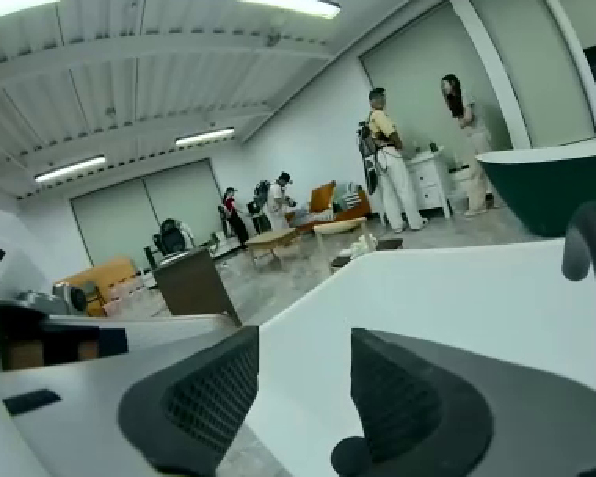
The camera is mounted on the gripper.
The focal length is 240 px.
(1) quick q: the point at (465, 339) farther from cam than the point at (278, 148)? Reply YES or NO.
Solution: NO
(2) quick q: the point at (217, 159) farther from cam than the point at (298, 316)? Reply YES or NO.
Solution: YES
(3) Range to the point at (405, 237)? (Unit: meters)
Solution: The depth is 2.59 m.
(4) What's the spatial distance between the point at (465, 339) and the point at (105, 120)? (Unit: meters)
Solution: About 4.36 m apart.
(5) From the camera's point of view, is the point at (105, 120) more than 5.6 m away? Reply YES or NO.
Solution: NO
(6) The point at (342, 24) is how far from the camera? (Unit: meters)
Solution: 2.47 m.
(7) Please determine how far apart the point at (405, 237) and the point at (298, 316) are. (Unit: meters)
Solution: They're about 2.22 m apart.
